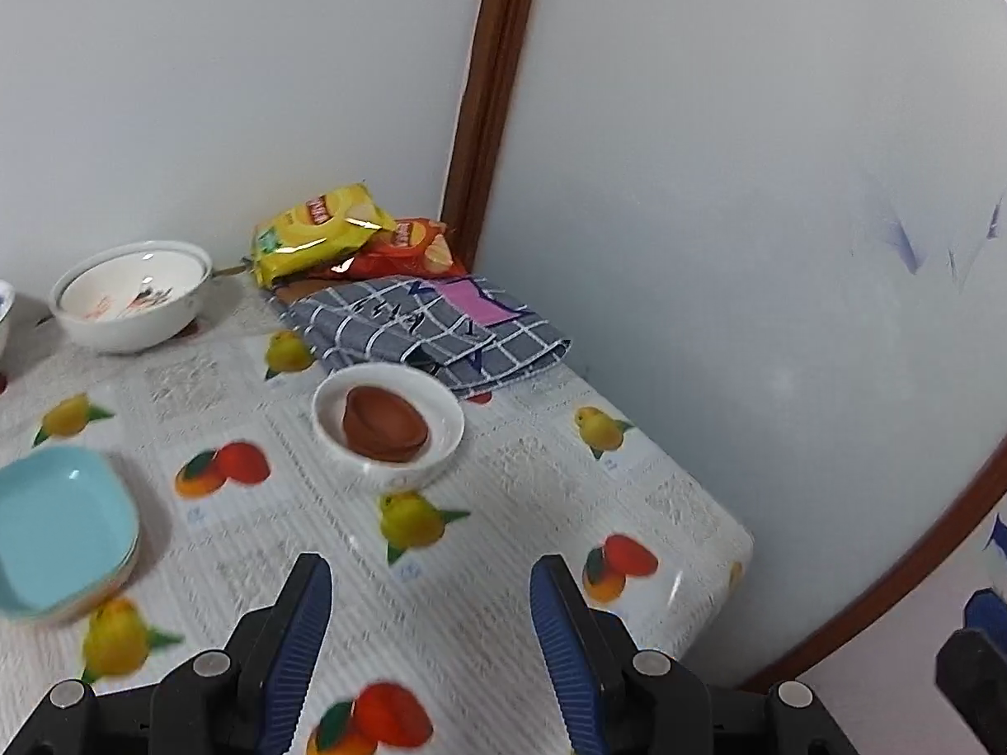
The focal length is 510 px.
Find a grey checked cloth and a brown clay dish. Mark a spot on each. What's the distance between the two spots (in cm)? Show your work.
Grey checked cloth: at (463, 327), depth ≈ 56.8 cm
Brown clay dish: at (381, 425), depth ≈ 41.3 cm
Gap across the image ≈ 13.9 cm
Depth gap = 56.8 − 41.3 = 15.5 cm
Total distance = √(gap across the image² + depth gap²) = √(13.9² + 15.5²) = 20.8 cm
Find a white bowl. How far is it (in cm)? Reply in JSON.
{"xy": [124, 298], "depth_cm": 53.3}
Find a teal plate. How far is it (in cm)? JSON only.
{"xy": [47, 526], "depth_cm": 30.8}
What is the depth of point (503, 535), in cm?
41.0
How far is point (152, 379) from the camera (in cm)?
46.0
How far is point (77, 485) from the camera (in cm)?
33.8
